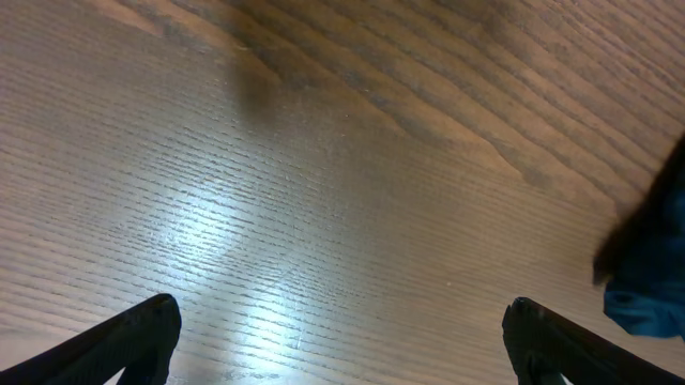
Q: Still short of the blue fabric at pixel <648, 289> after the jaws advance 0.24 m straight ahead?
A: No.
Q: is the blue fabric at pixel <648, 289> more right than the gripper fingers
A: Yes.
